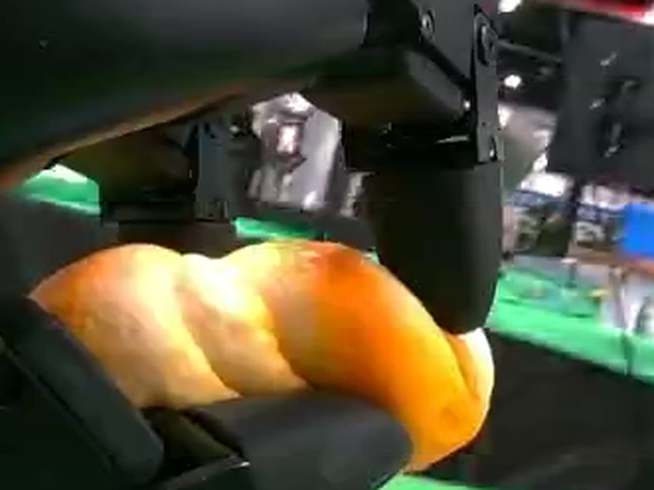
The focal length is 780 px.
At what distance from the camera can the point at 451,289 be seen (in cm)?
13.5

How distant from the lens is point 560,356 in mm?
967

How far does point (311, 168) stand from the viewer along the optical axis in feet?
5.698

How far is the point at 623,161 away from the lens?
243.3cm

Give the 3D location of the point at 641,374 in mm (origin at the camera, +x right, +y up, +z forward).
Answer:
(398, -165, 957)

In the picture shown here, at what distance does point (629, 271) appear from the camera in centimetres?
108.7

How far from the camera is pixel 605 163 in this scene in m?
2.472

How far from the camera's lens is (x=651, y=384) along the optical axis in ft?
3.155

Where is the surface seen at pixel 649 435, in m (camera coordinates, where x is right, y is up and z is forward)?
(0.414, -0.247, 0.967)

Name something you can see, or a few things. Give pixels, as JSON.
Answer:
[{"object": "bread", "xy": [275, 334]}]

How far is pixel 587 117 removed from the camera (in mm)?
2510
